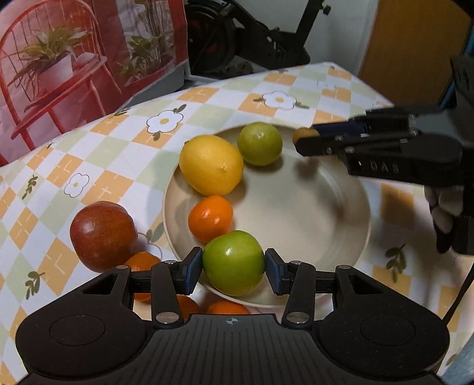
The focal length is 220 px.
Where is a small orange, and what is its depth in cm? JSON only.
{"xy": [210, 218], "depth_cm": 17.8}
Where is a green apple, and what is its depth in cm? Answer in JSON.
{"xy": [233, 263], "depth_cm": 13.3}
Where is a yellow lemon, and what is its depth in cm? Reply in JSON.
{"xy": [211, 164], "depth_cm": 18.6}
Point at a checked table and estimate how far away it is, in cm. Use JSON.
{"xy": [118, 142], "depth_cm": 28.4}
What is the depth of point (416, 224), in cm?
19.9
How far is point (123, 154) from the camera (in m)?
0.270
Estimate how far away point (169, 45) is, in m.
0.875
